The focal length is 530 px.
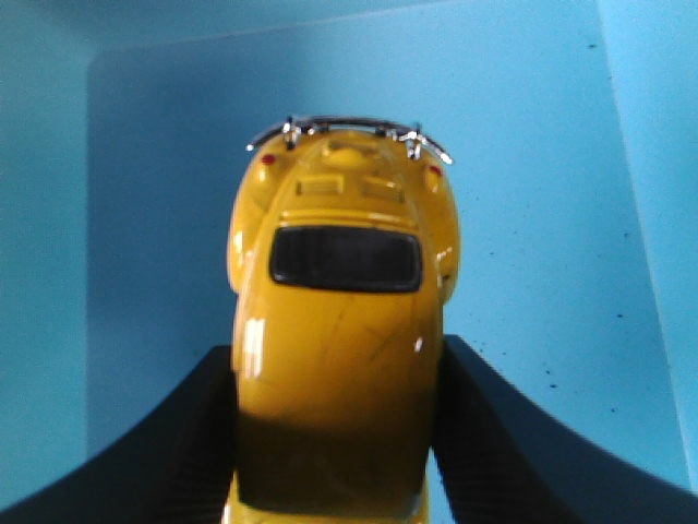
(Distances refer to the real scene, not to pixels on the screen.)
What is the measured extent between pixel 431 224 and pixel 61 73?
0.169m

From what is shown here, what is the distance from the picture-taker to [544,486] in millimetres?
65

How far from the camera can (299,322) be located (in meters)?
0.090

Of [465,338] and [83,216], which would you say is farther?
[83,216]

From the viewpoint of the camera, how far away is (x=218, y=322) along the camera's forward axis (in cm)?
21.7

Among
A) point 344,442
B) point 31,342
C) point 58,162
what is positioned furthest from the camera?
point 58,162

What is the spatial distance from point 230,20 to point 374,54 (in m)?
0.063

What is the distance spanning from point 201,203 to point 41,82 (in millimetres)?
73

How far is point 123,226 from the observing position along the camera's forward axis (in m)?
0.228

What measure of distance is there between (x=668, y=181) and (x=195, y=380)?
0.172m

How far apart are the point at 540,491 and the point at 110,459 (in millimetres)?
55

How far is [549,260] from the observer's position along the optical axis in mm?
209

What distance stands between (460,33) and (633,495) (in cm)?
20.2

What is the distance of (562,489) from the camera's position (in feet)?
0.208

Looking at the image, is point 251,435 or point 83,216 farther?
point 83,216

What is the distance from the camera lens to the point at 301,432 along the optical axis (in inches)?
3.54

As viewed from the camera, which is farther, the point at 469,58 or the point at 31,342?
the point at 469,58

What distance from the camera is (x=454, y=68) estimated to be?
226 mm

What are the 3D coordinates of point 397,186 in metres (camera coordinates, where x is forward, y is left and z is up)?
(0.101, -0.009, 0.010)

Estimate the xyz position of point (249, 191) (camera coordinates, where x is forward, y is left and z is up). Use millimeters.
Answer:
(105, 20, 9)

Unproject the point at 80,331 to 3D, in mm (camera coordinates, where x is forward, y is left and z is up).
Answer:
(220, 110, -38)

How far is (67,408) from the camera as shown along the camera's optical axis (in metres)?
0.208

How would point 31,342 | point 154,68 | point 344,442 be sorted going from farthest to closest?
point 154,68 > point 31,342 > point 344,442
